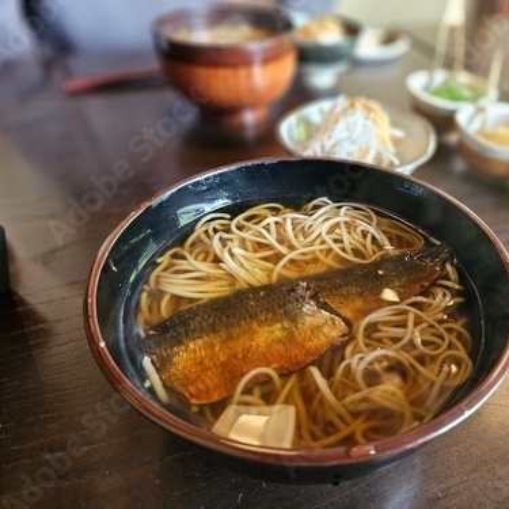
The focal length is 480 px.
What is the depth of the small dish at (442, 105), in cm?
53.1
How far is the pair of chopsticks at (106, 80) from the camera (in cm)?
59.5
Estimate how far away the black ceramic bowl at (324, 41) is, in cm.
61.1
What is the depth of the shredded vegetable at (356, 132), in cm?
42.5
